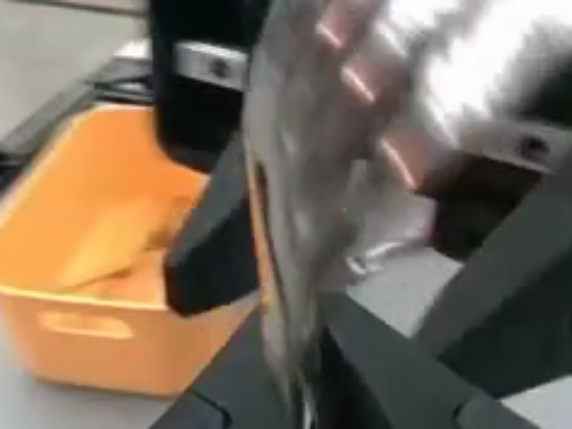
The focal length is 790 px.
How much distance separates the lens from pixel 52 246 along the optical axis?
48.9 cm

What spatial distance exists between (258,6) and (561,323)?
0.322 ft

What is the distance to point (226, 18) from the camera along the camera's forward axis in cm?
19.0

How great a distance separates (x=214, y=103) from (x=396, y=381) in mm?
136

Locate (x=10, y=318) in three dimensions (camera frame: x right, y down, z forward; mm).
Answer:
(-143, 54, 401)

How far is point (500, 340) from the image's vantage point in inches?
4.34

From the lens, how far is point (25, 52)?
285.1 cm

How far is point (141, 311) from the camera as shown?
0.378 meters

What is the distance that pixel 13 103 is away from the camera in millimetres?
2518

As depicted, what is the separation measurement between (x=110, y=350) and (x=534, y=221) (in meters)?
0.318

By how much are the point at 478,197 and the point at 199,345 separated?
25.3cm

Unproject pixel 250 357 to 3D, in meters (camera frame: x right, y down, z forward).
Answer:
(-0.004, 0.015, 0.082)

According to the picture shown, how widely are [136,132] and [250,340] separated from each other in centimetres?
47.9

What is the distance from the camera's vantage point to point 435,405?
0.072 metres

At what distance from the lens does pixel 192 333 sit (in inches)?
15.62

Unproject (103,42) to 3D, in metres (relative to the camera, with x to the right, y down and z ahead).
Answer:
(-0.695, -0.651, 2.911)

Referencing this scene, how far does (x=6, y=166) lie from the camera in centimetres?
59.5

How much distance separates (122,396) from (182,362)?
4.9 centimetres
